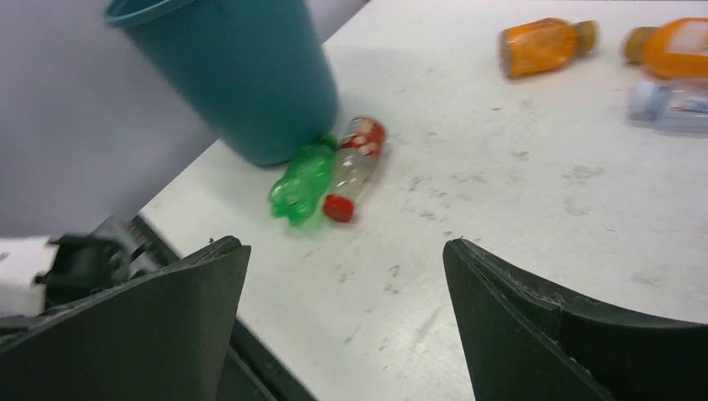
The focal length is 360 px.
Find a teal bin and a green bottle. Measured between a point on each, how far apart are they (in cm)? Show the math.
Teal bin: at (235, 52), depth ≈ 40.4 cm
Green bottle: at (298, 190), depth ≈ 44.7 cm
Difference across the image ≈ 16.7 cm
Depth difference = 44.7 - 40.4 = 4.3 cm
Distance = √(difference across the image² + depth difference²) = √(16.7² + 4.3²) = 17.2 cm
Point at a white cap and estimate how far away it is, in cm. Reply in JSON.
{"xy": [647, 88], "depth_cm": 38.0}
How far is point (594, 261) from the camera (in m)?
0.33
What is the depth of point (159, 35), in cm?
37.2
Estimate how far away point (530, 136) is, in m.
0.45
